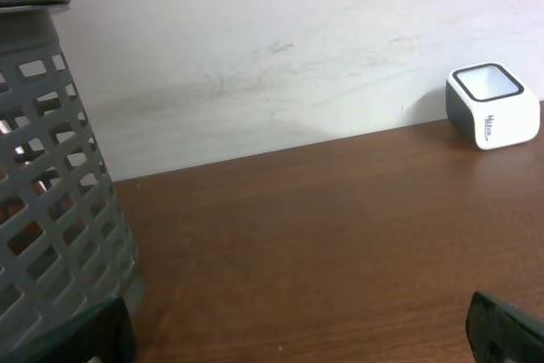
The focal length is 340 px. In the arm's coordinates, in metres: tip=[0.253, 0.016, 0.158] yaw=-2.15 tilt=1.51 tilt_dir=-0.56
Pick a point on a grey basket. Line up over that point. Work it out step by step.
Grey basket: at (50, 250)
Spot straight below the gripper: below the image
Offset right in the image: about -0.202 m
Offset up in the image: about 0.132 m
Image right, in the arm's axes = (cos(yaw), sin(yaw)) = (cos(-2.15), sin(-2.15)) = (-0.547, -0.837)
Image up, in the arm's axes = (-sin(yaw), cos(yaw)) = (0.837, -0.547)
Move = offset right * image right + offset up * image up = -0.202 * (-0.547, -0.837) + 0.132 * (0.837, -0.547) = (0.221, 0.097) m
Goal = tip + move = (0.253, 0.016) + (0.221, 0.097) = (0.474, 0.113) m
Distance to move = sqrt(0.221^2 + 0.097^2) = 0.241 m
Lined up before the move (within 0.02 m)? 0.241 >= 0.02, so no
